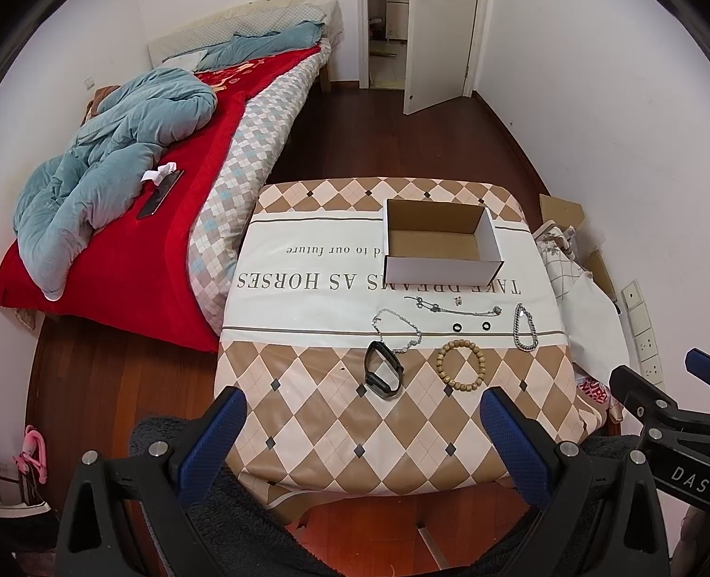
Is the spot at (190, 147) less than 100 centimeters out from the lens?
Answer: Yep
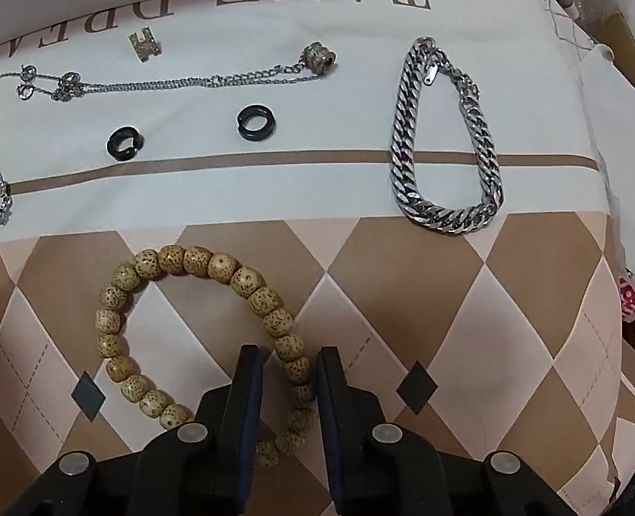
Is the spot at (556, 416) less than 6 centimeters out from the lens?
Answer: Nope
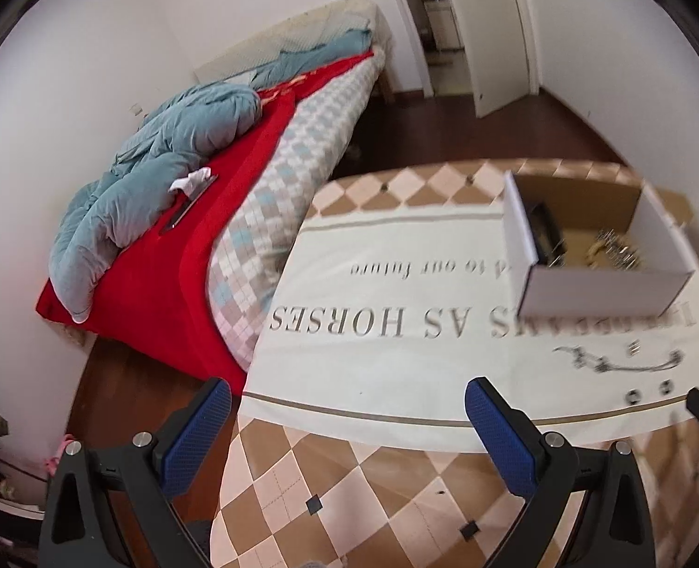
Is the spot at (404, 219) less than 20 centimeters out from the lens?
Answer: Nope
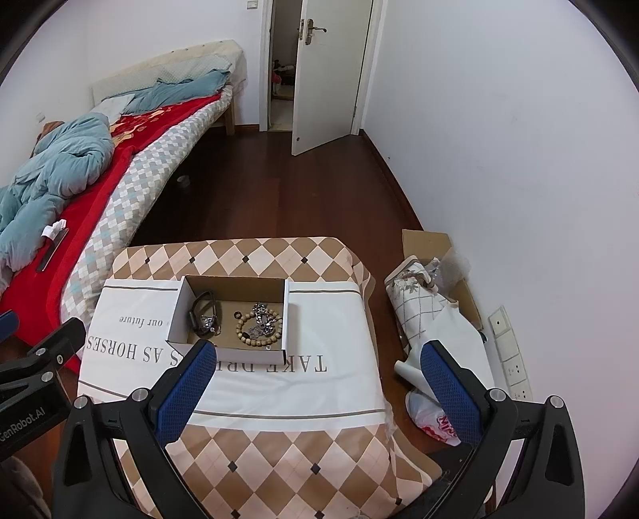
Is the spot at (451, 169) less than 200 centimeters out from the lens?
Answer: Yep
